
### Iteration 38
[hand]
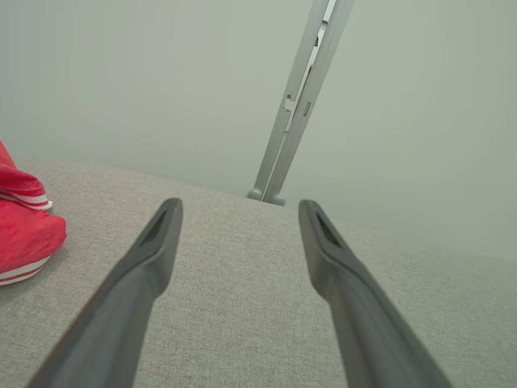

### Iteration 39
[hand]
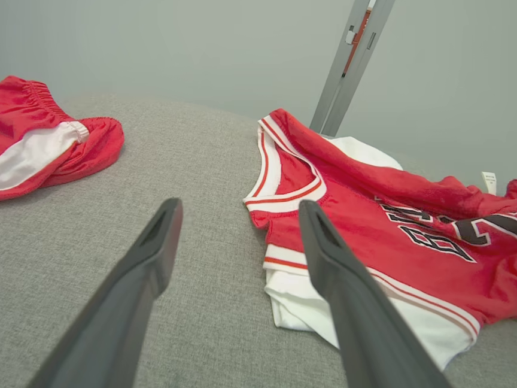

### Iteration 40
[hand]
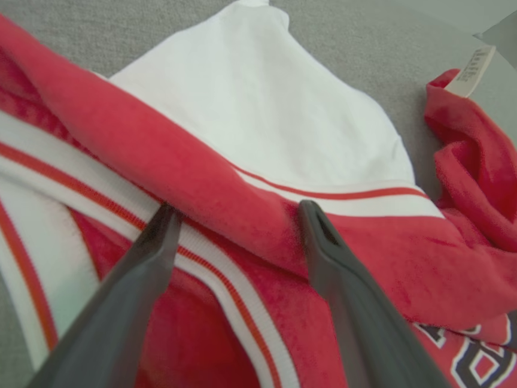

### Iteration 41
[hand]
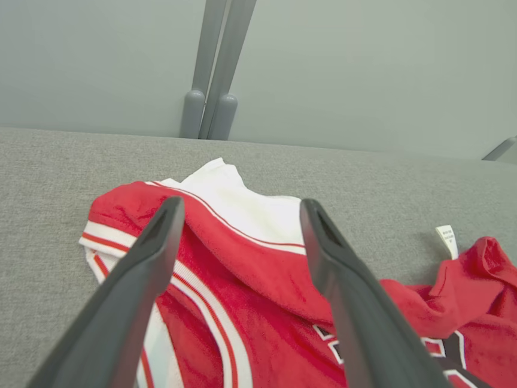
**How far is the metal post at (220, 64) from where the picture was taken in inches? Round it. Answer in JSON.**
{"value_in": 21}

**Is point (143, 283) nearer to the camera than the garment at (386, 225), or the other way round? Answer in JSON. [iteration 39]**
{"value": "point (143, 283)"}

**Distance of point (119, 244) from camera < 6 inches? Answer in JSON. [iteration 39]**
{"value": false}

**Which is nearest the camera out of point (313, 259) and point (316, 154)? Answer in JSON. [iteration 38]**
{"value": "point (313, 259)"}

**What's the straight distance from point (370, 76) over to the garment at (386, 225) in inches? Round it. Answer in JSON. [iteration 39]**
{"value_in": 21}

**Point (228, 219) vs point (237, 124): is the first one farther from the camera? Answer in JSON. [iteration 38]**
{"value": false}

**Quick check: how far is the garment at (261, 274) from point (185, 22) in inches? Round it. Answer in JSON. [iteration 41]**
{"value_in": 17}

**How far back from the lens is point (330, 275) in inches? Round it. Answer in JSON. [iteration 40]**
{"value_in": 3}

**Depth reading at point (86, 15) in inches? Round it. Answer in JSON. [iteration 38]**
{"value_in": 23}

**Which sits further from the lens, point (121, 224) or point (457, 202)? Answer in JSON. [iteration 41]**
{"value": "point (457, 202)"}

